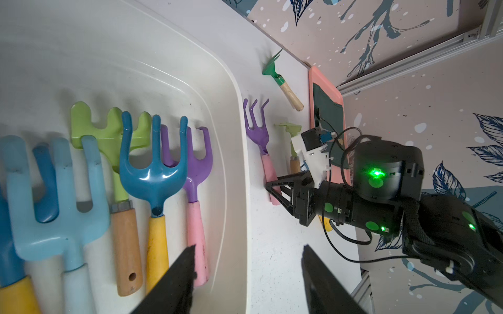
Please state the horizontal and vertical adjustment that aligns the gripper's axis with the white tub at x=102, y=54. 17.3 centimetres left, then 9.2 centimetres up
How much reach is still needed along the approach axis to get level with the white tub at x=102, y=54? 17.4 centimetres
